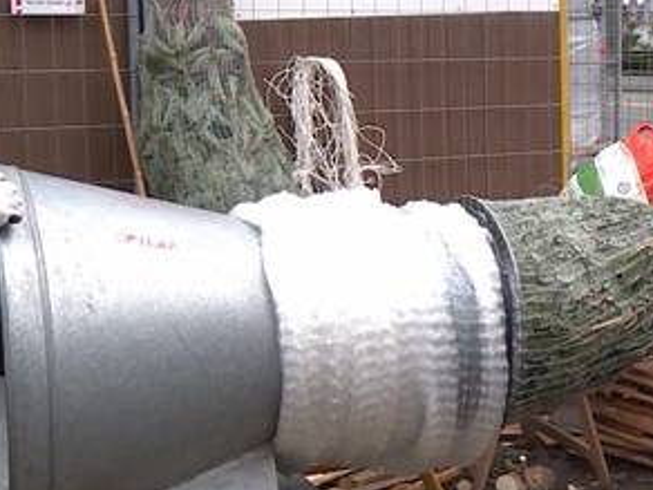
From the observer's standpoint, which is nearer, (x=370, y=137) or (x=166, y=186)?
(x=166, y=186)

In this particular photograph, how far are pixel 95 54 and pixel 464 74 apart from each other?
1.83m

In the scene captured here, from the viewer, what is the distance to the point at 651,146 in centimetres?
526

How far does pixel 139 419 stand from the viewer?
229 centimetres

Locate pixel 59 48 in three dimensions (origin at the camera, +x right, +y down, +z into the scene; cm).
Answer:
(-113, -84, 554)

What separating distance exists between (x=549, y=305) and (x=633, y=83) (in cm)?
682

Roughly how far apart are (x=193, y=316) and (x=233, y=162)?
109 inches

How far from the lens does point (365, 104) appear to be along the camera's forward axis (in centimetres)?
612

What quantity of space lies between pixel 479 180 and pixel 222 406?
419cm

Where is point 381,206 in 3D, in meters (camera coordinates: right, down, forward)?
(0.11, -0.08, 2.62)

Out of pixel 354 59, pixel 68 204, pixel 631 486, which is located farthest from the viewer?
pixel 354 59

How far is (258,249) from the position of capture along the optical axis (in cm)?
250

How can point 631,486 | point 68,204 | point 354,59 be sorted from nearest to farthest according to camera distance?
point 68,204
point 631,486
point 354,59

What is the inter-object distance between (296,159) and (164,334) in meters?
3.48

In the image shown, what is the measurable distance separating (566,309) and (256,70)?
3.51 meters

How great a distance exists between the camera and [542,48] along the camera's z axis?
6.52 m

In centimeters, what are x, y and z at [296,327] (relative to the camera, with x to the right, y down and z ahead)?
(-6, 16, 239)

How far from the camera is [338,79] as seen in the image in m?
5.75

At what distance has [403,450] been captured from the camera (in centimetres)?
258

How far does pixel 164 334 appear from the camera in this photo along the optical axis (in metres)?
2.30

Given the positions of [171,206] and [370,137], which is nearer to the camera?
[171,206]

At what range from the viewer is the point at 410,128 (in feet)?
20.4

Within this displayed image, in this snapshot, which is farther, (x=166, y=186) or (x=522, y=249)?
(x=166, y=186)
